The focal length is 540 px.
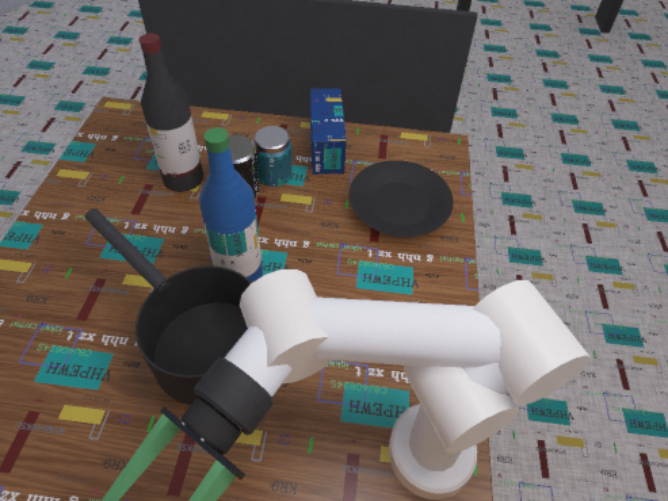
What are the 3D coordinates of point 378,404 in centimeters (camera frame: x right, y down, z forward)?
(6.3, 21.2, 78.7)

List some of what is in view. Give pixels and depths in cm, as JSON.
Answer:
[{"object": "pot", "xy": [182, 316], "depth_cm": 85.9}, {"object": "jar", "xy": [274, 156], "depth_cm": 96.8}, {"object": "box", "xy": [327, 132], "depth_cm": 100.6}, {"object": "plate", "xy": [401, 198], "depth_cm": 102.1}]

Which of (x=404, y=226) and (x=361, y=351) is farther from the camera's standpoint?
(x=404, y=226)

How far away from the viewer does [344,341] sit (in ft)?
1.871

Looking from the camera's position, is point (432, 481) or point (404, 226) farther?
point (404, 226)

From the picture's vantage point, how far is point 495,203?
2.086 meters

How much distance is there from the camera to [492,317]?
0.546 meters

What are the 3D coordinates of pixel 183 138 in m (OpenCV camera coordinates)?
(-0.260, -0.194, 0.930)

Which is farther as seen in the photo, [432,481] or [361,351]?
[432,481]

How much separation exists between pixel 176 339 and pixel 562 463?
3.845 feet

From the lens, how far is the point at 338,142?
3.267ft

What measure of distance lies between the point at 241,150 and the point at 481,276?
1183 millimetres

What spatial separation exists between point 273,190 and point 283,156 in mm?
81

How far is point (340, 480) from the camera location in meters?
0.728

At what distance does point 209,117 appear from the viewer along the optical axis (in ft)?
3.797

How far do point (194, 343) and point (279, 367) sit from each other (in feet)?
0.982

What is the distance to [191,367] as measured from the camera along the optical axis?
2.655ft

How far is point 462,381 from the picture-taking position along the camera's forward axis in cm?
55.4
